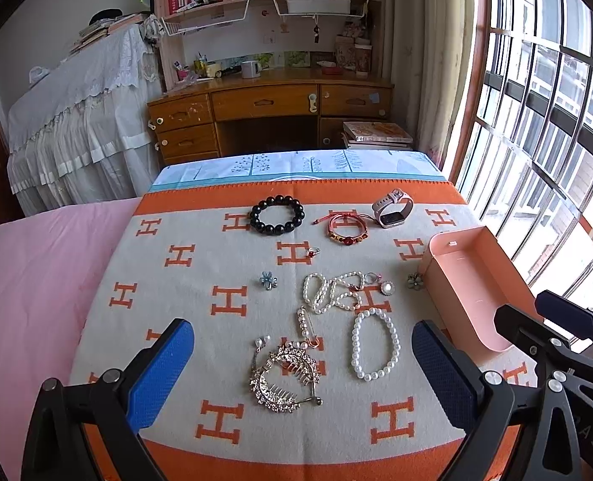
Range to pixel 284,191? 46.7 cm.
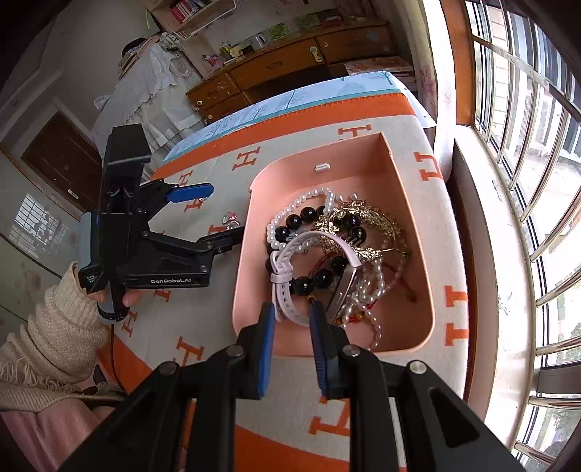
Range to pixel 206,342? 20.2 cm.
